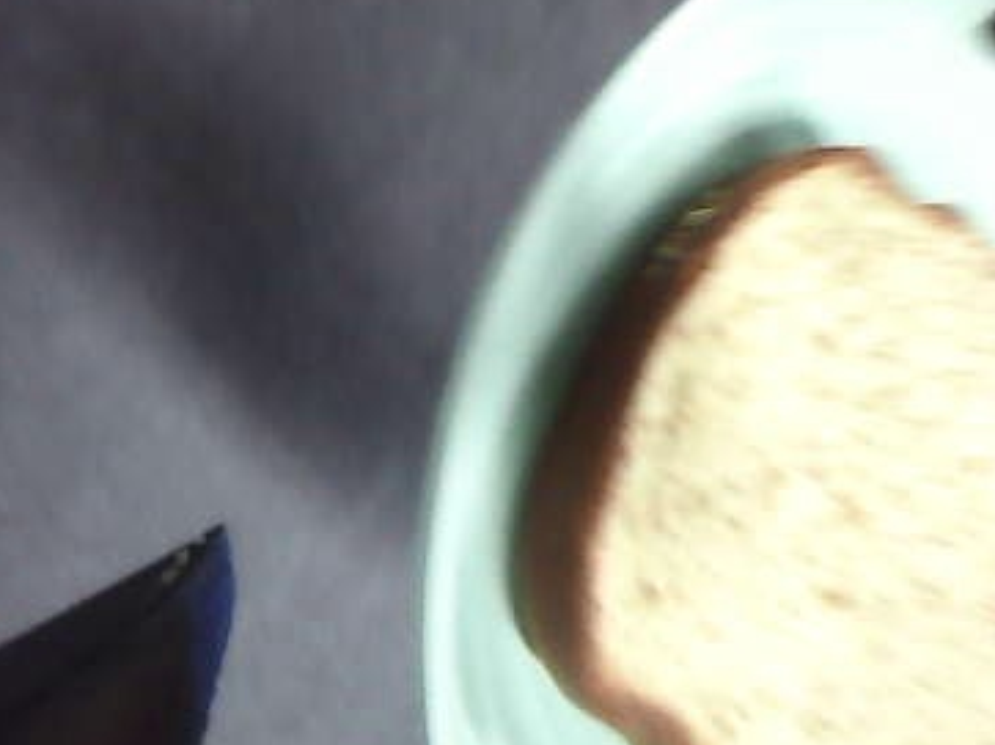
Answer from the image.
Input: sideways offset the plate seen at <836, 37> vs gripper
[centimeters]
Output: right 3.8
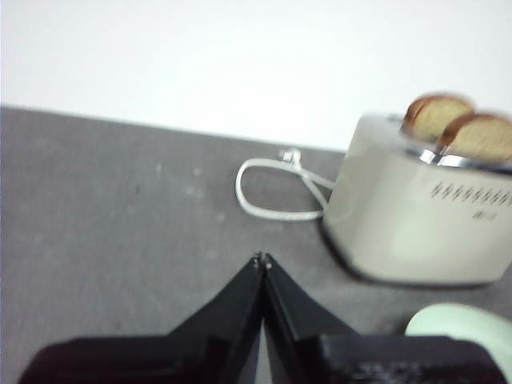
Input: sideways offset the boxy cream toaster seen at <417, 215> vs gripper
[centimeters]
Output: right 17.3
